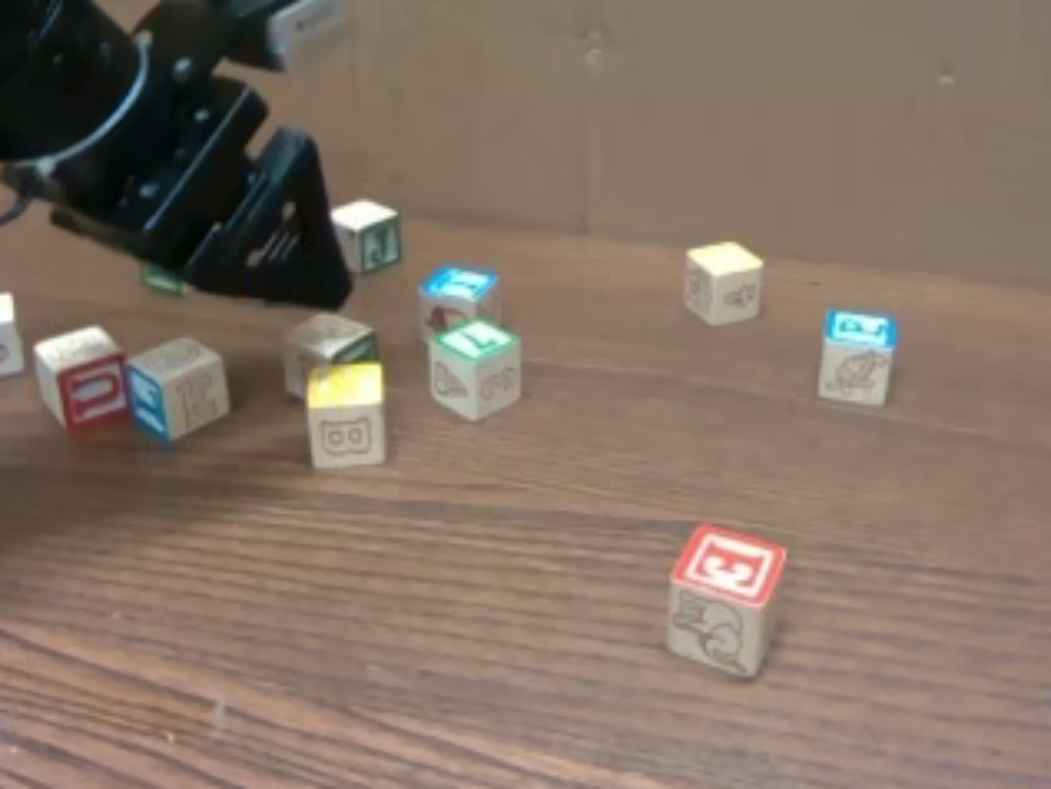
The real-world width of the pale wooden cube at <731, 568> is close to 0.031 m.
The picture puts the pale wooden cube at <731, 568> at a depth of 0.335 m.
